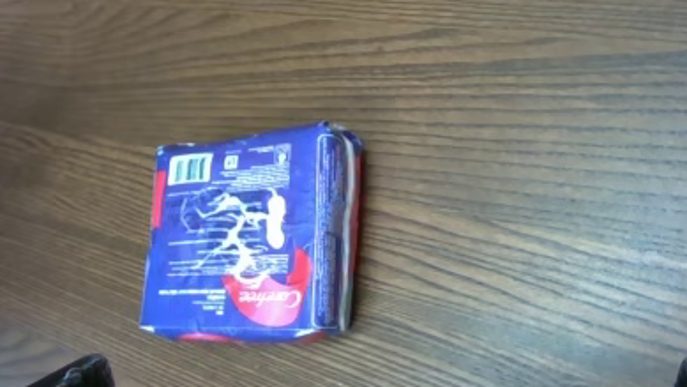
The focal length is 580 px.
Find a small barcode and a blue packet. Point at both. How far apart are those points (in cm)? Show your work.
Small barcode: at (189, 168), depth ≈ 35.4 cm
Blue packet: at (256, 195), depth ≈ 33.0 cm
Difference in the image plane ≈ 5.0 cm
Depth difference = 35.4 − 33.0 = 2.4 cm
Straight-line distance = √(difference in the image plane² + depth difference²) = √(5.0² + 2.4²) = 5.5 cm
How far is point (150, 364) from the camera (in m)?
0.400
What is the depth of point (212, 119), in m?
0.436
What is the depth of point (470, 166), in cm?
35.3
